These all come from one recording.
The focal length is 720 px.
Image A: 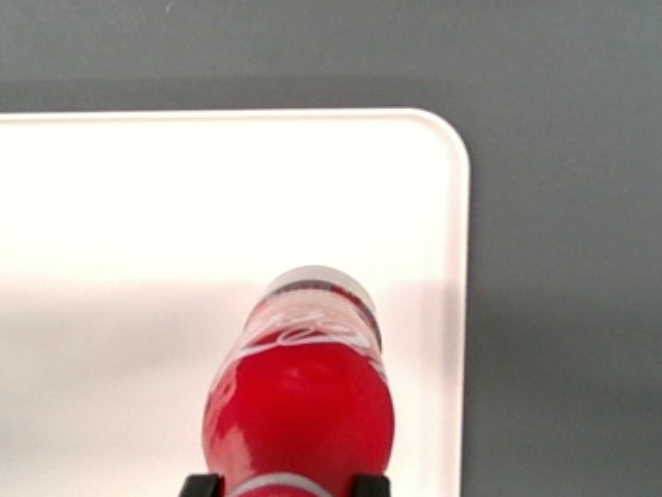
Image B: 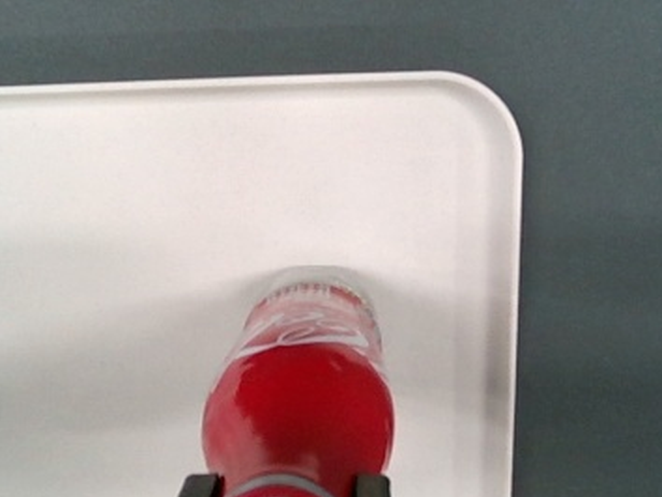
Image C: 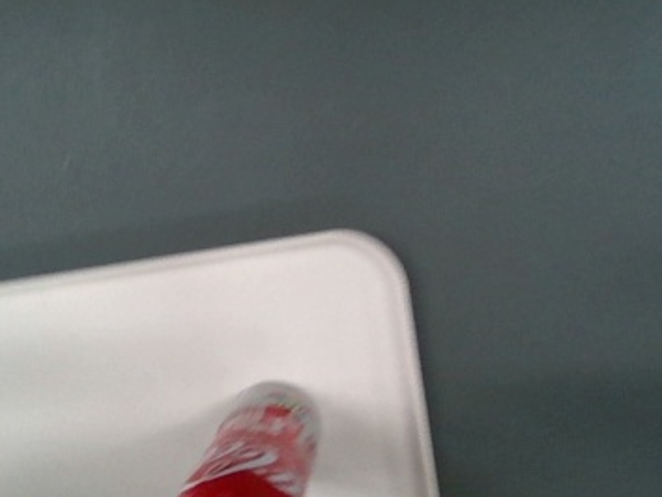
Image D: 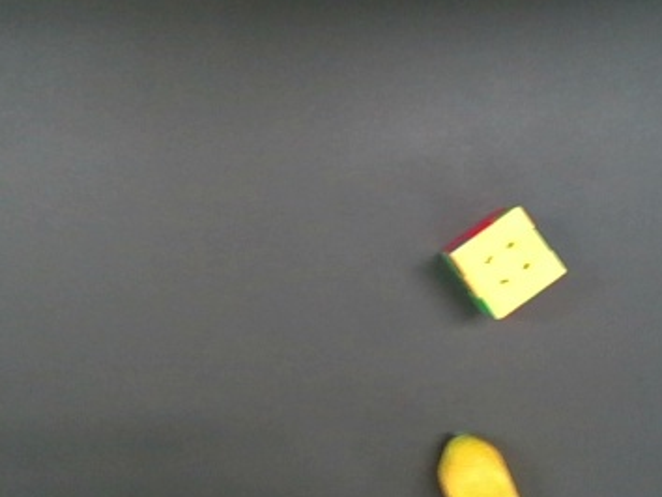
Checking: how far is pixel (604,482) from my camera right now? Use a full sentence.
Seen from the camera, pixel (604,482) lies at a depth of 21.4 in.
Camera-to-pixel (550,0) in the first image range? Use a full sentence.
The distance from the camera to pixel (550,0) in the first image is 15.8 in.
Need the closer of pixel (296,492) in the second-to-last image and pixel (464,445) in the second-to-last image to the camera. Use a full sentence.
Of the two, pixel (296,492) in the second-to-last image and pixel (464,445) in the second-to-last image, the one nearest the camera is pixel (296,492) in the second-to-last image.
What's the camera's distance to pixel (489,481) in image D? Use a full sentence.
Pixel (489,481) in image D appears at a camera distance of 19.2 in.
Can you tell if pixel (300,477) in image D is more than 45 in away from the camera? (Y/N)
N
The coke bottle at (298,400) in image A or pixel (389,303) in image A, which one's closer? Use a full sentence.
Of pixel (389,303) in image A and the coke bottle at (298,400) in image A, the lower depth value goes to the coke bottle at (298,400) in image A.
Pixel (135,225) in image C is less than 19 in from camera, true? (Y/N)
Y
